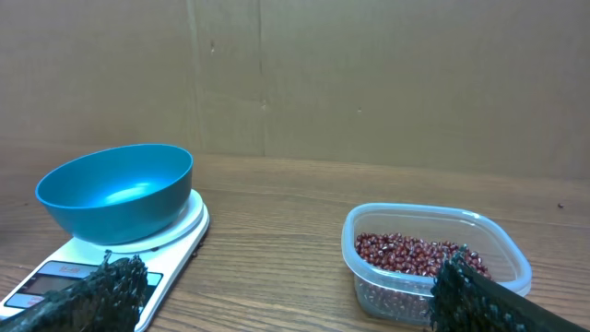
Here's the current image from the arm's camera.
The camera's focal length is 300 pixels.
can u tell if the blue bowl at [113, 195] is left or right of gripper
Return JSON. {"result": "left"}
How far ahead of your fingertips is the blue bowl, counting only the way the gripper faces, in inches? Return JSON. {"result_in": 11.2}
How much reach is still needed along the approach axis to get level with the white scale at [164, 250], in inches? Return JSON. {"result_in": 7.9}
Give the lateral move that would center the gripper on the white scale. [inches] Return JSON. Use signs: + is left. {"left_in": 5.9}
